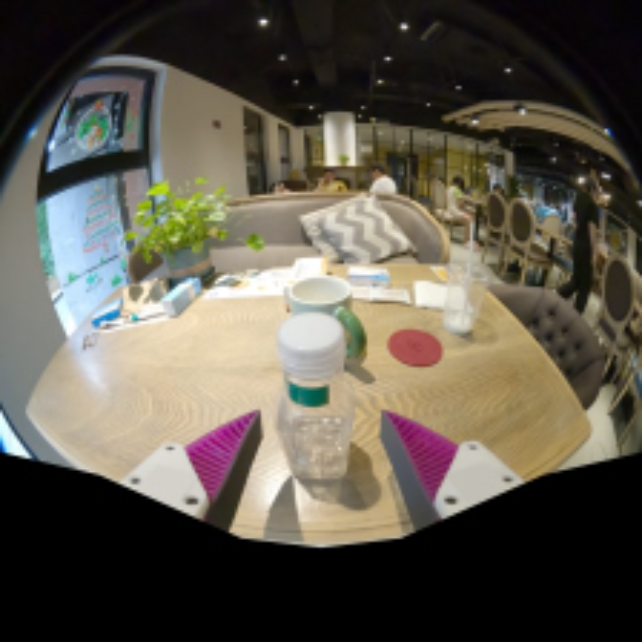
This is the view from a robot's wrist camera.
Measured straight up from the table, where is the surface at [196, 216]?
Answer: 7 in
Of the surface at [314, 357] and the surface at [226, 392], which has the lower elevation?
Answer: the surface at [226, 392]
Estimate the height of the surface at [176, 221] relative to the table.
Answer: 7 in
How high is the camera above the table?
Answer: 10 in
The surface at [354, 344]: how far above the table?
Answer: 2 in
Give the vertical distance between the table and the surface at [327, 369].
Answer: 6 in
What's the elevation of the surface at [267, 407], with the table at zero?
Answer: 0 in
